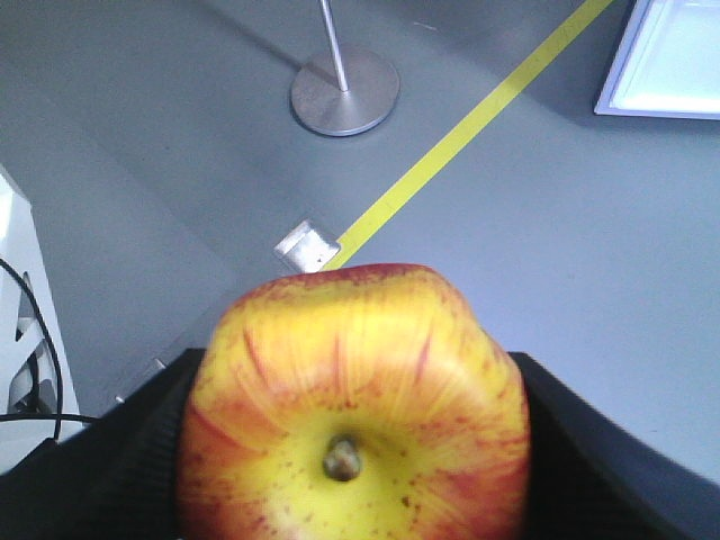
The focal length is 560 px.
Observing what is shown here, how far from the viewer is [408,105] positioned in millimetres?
1413

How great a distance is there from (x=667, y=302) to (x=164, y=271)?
3.535 ft

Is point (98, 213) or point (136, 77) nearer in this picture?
point (98, 213)

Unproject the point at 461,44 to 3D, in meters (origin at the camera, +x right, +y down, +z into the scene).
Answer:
(0.260, -0.547, 1.482)

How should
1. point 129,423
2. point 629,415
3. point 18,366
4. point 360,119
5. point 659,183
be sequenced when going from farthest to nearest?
point 360,119 → point 659,183 → point 629,415 → point 18,366 → point 129,423

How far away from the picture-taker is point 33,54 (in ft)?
5.512

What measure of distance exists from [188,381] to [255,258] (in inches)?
46.72

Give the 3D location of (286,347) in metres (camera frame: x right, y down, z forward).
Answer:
(-0.013, 0.017, 0.096)

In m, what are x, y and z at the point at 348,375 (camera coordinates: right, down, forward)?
(-0.003, 0.021, 0.095)

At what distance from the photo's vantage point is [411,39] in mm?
1511

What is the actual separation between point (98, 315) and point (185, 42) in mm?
842

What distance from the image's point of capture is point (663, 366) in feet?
3.484

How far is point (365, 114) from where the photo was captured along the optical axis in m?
1.379

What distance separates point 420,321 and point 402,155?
127.3 centimetres

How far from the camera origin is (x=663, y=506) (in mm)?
68

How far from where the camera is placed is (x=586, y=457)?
3.17 inches

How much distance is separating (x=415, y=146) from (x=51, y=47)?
3.871ft

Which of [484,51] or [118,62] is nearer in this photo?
[484,51]

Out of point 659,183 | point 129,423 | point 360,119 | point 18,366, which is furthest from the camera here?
point 360,119

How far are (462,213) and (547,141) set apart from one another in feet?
0.903

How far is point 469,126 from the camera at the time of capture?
1.358 metres

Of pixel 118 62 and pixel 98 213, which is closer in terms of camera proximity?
pixel 98 213

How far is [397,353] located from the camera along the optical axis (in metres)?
0.096
